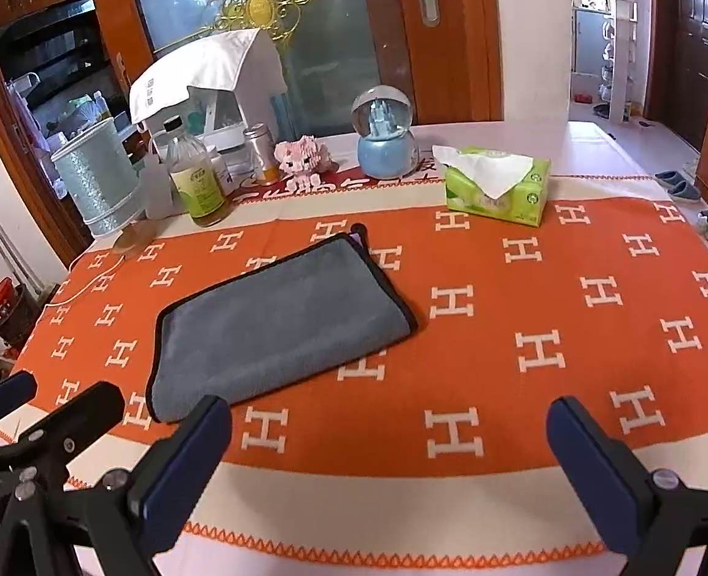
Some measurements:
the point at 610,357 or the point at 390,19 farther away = the point at 390,19
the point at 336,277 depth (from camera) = 438 millimetres
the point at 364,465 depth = 291 millimetres
